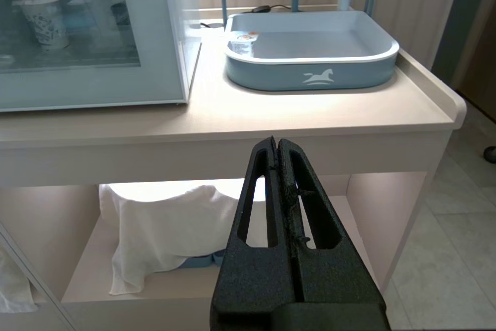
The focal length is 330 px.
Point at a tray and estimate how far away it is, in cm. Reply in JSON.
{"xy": [316, 49], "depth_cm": 77.0}
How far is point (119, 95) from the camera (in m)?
0.535
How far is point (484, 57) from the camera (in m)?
2.127
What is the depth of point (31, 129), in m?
0.519
